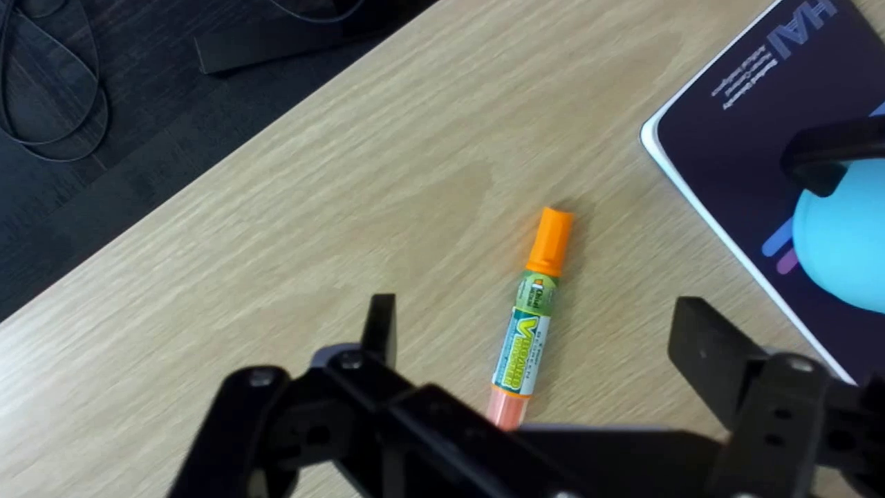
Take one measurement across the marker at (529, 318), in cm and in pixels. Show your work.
True span ≈ 2.1 cm
Opposite edges: (511, 314), (548, 324)
Apparent span = √((548 - 511)² + (324 - 314)²) = 38 px
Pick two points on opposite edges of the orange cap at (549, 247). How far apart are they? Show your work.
True span ≈ 3.5 cm
Opposite edges: (542, 273), (559, 211)
Apparent span = √((559 - 542)² + (273 - 211)²) = 64 px
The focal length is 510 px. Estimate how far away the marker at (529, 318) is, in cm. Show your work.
Depth = focal length × true span / apparent span = 510 × 2.1 / 38 = 28.2 cm
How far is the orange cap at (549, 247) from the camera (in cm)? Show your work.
Depth = focal length × true span / apparent span = 510 × 3.5 / 64 = 27.9 cm
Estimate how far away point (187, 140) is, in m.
1.076
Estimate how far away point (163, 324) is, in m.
0.278
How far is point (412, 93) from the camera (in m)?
0.275
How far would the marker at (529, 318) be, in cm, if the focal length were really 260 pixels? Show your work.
Depth = focal length × true span / apparent span = 260 × 2.1 / 38 = 14.4 cm
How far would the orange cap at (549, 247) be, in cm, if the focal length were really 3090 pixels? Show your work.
Depth = focal length × true span / apparent span = 3090 × 3.5 / 64 = 169.0 cm
